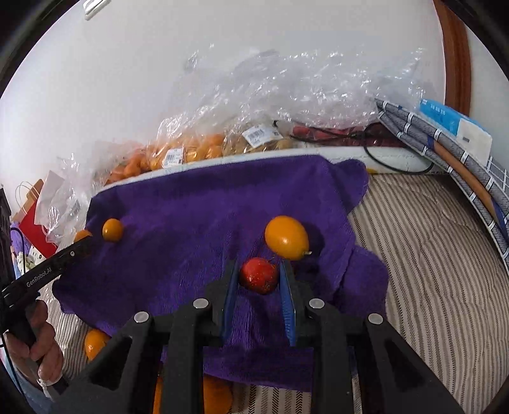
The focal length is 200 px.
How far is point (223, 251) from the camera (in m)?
0.17
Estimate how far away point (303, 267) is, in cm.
14.0
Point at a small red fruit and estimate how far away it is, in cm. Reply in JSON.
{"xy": [258, 276], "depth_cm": 10.7}
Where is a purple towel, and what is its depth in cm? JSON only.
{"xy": [191, 220], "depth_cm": 21.5}
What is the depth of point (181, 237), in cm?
19.9
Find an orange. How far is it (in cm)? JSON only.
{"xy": [287, 239], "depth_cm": 14.1}
